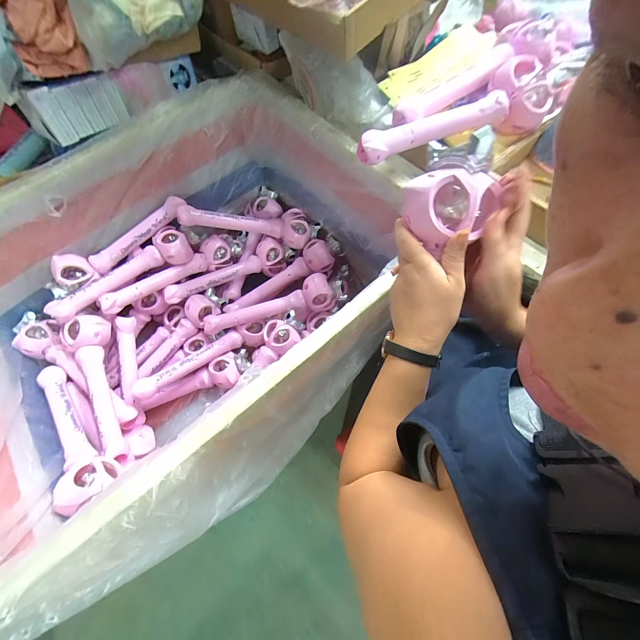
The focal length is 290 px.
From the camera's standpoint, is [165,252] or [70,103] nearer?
[70,103]

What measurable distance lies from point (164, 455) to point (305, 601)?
78.5 centimetres

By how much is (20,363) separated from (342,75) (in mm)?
906

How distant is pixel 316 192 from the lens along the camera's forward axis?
28.25 inches

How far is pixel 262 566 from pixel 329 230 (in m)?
0.989

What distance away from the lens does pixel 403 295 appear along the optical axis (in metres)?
0.316

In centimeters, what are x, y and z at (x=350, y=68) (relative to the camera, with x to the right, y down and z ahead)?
(5.5, -45.6, 53.3)

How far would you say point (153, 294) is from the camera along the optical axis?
2.488 ft

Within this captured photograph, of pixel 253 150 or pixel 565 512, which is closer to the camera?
pixel 565 512

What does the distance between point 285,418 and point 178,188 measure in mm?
615

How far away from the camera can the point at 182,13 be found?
0.515 m

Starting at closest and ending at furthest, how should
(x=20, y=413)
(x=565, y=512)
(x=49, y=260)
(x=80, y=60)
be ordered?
1. (x=565, y=512)
2. (x=80, y=60)
3. (x=20, y=413)
4. (x=49, y=260)

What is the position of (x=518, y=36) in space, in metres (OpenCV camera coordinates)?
(0.361, -0.514, 0.533)

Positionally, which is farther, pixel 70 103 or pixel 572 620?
pixel 70 103

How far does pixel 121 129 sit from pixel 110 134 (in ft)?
0.077

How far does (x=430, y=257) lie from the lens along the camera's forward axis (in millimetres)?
300

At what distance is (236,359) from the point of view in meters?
0.747

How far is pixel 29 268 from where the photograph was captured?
63.7 centimetres

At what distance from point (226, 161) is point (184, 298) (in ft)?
1.203

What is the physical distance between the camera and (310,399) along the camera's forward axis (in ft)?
1.779

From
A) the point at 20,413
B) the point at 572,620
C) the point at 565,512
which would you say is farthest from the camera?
the point at 20,413

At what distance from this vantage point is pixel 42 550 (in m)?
0.312

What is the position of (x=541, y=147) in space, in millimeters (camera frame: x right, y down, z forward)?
(408, -318, 541)
